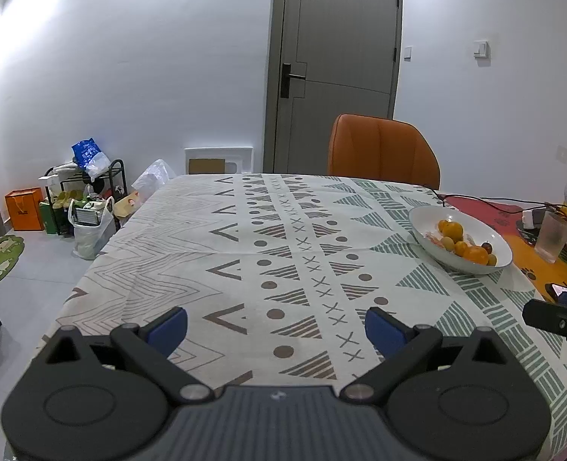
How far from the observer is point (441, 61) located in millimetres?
1146

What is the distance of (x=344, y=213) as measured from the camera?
497 mm

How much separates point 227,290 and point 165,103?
66.70 inches

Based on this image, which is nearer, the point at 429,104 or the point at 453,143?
the point at 453,143

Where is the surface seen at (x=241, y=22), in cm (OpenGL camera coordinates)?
(-25.2, 129.4, -138.3)

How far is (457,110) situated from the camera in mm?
1112

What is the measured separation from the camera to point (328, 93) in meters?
1.667

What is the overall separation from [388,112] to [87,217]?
6.885 feet

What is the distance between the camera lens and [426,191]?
682 millimetres

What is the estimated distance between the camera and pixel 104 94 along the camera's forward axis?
4.757 feet

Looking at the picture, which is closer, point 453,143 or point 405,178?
point 405,178

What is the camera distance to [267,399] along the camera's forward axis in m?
0.055

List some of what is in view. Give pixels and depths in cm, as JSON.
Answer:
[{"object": "patterned tablecloth", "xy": [243, 255], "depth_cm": 36.9}, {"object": "rack", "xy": [49, 197], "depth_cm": 152.2}]

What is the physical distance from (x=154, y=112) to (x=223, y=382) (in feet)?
5.994

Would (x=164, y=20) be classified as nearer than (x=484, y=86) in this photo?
No

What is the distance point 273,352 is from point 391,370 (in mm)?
185

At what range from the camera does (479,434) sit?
36mm

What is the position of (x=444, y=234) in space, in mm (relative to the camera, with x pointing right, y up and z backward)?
(280, -4, -430)
